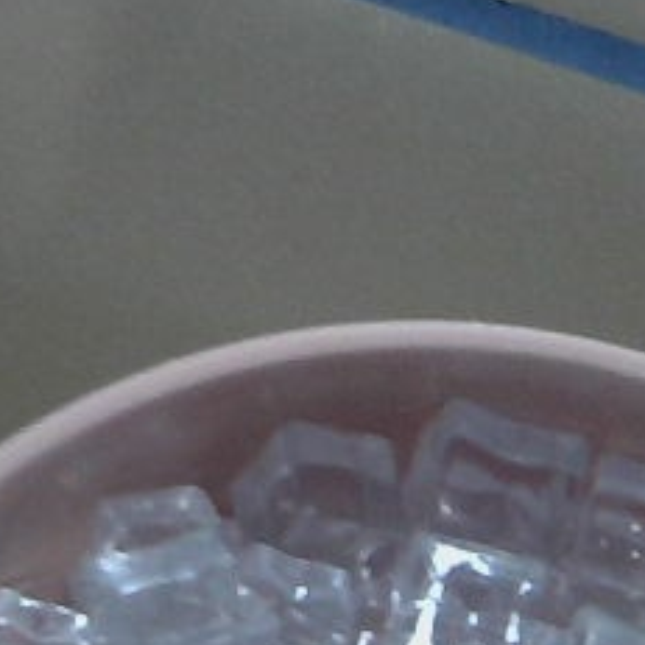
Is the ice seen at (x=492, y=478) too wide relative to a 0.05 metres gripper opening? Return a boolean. False
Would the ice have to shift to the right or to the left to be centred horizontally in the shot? left
